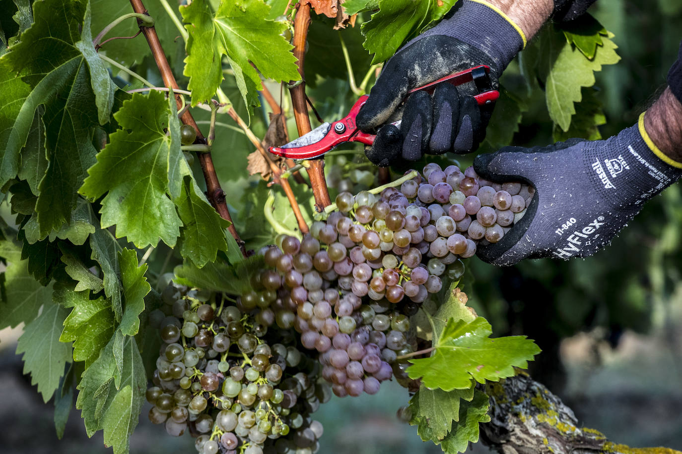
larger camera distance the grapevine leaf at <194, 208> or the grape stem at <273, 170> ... grape stem
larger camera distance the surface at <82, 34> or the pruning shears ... pruning shears
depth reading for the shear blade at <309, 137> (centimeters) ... 65
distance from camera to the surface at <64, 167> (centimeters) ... 58
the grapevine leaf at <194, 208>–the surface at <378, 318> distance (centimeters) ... 18
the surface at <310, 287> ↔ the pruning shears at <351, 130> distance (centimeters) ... 14
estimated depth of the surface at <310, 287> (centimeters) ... 62
